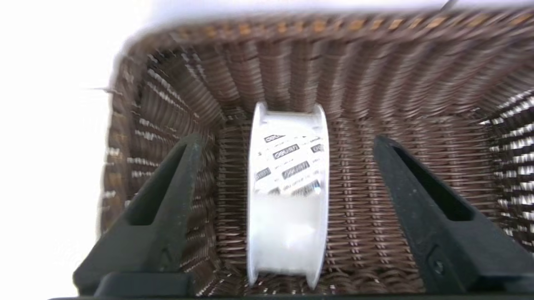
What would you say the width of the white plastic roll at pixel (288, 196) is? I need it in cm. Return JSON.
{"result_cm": 3.8}
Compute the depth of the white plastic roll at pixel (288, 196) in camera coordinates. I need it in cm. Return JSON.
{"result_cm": 12.7}
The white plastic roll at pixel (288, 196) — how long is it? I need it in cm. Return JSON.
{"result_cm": 8.8}
